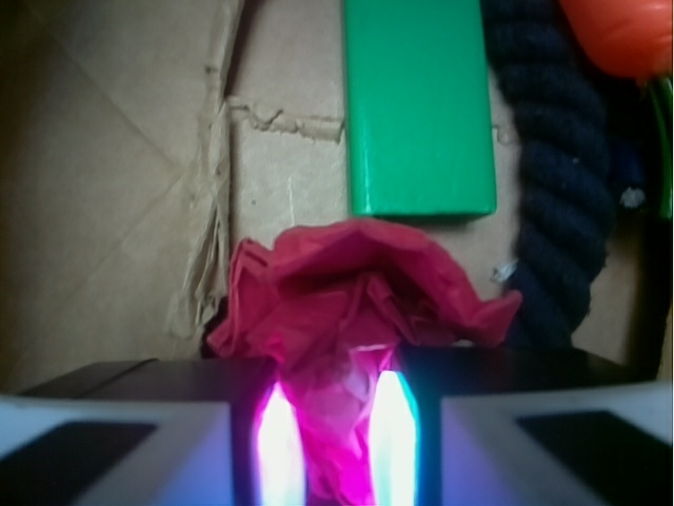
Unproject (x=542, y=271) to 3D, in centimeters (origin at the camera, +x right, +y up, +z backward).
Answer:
(4.7, -0.3, -7.1)

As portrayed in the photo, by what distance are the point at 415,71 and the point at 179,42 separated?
57 mm

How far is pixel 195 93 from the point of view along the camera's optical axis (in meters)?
0.081

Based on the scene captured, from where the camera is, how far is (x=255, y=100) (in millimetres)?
82

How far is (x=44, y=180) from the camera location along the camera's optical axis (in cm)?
8.5

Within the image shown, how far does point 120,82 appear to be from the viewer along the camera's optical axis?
83 millimetres

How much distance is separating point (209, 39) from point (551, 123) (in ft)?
0.261

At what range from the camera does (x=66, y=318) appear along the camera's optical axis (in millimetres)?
85

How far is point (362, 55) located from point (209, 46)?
0.038 meters

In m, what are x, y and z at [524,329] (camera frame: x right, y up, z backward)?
(0.044, -0.015, -0.073)

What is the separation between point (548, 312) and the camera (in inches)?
2.76

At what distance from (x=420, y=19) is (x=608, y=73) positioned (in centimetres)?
4.0

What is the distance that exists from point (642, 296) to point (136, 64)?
14.2 centimetres

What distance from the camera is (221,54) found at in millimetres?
79

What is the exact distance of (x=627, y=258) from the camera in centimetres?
8.2

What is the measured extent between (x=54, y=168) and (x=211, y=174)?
0.045 meters

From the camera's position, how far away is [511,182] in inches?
3.24

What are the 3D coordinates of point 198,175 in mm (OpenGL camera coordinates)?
(-28, 19, -80)
